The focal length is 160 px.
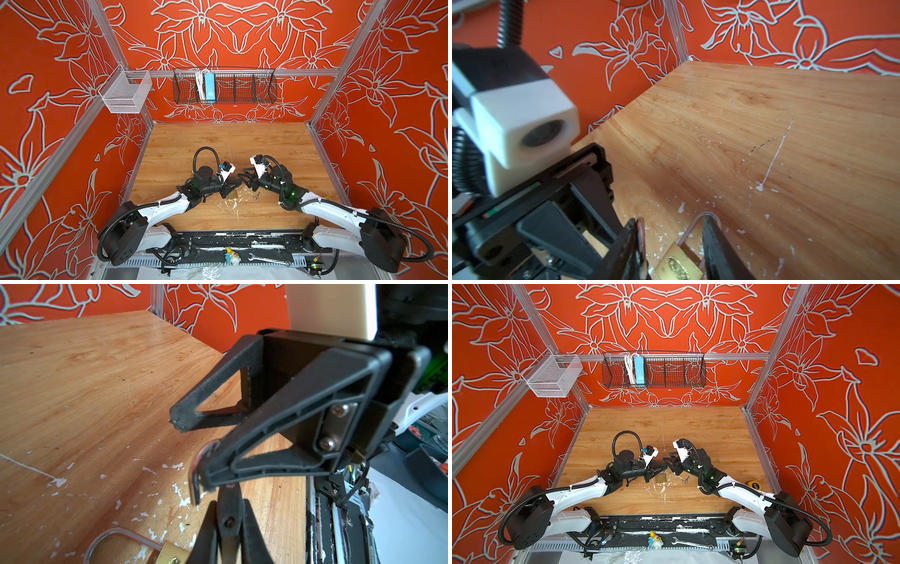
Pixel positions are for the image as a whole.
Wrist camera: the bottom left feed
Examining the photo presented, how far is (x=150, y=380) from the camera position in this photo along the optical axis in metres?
0.373

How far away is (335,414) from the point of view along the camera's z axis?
0.261 feet

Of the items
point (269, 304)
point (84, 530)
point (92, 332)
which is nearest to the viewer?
point (84, 530)

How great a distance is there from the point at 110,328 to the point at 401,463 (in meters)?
0.985

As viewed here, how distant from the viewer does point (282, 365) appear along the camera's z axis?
0.349 feet

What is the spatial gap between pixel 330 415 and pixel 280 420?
3.3cm

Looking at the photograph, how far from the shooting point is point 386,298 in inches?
4.21

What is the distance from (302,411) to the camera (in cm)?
7.0

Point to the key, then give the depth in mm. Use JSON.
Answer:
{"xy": [229, 514], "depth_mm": 71}

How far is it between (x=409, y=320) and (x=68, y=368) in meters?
0.489

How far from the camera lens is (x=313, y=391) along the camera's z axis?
0.065 meters

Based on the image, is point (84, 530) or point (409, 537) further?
point (409, 537)

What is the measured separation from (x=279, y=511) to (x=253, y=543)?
24.7 centimetres

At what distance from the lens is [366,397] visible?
2.77 inches

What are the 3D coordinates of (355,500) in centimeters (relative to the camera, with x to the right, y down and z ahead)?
(27.7, 16.8, 34.2)

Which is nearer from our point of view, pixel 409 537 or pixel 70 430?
pixel 70 430

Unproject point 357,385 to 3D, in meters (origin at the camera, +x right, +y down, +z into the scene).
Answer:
(0.057, -0.014, 0.070)

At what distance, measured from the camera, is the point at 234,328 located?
61.8 centimetres
